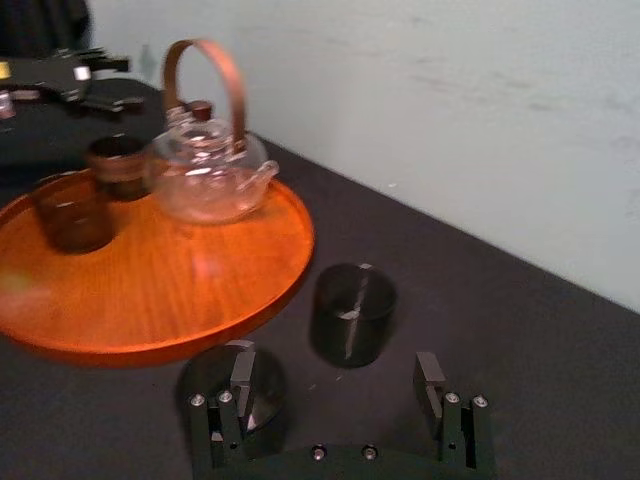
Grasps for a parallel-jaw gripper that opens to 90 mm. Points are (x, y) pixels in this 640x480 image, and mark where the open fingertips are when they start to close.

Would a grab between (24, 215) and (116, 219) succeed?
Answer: Yes

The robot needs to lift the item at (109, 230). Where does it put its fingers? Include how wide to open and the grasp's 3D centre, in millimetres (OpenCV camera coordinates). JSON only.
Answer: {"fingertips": [[24, 224], [120, 204]], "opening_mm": 86, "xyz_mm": [-250, -32, 395]}

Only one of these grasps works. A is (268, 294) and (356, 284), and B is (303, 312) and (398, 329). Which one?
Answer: B

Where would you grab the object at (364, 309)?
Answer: [[300, 303], [403, 326]]

